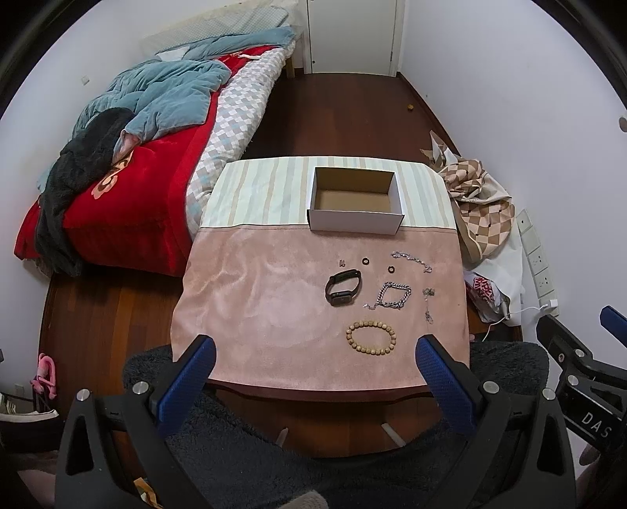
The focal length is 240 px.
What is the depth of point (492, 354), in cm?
37.0
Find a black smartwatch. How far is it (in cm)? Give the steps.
Location: (338, 297)
Edges: (325, 292), (361, 283)
Size in the image = √((361 - 325)² + (292 - 283)²) = 37 px
Physical size ≈ 6.8 cm
Distance = focal length × physical size / size in the image = 240 × 6.8 / 37 = 44.1 cm
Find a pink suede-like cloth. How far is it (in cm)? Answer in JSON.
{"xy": [253, 283], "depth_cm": 44.6}
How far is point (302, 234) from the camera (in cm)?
49.0
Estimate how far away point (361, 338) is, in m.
0.397
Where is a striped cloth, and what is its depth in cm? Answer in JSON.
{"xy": [255, 191], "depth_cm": 54.6}
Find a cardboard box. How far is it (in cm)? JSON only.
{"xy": [353, 200], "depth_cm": 52.2}
